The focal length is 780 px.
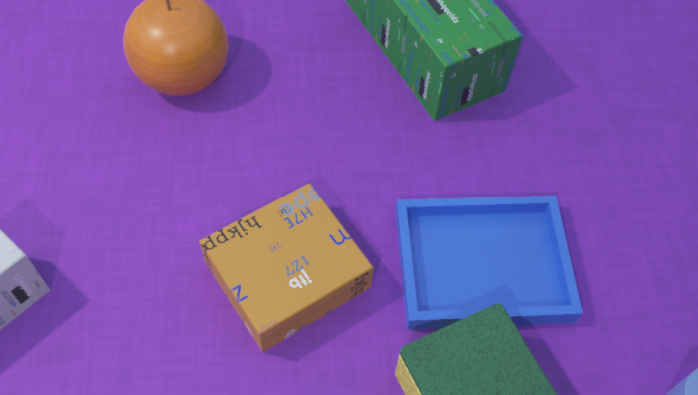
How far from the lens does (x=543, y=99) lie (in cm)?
56.0

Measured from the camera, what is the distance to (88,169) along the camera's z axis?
51.6cm

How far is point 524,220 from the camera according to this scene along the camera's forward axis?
502 mm

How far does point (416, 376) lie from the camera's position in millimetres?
408

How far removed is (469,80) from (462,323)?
0.180 m

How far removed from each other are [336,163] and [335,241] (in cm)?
8.1

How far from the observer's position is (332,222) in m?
0.467

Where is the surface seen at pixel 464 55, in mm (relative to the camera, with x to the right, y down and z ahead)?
(74, -92, 502)

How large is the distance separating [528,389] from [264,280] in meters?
0.157

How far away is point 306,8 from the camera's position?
23.59 inches

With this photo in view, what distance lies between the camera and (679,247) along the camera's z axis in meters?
0.499

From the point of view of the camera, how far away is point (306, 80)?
22.12 inches

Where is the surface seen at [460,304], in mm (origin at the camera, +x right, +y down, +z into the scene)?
(67, 65, 470)

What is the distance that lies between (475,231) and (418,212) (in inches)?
1.50

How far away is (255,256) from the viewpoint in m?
0.454

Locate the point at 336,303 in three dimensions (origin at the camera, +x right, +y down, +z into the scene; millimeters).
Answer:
(-7, 63, 462)

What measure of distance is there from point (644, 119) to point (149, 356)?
1.223 ft
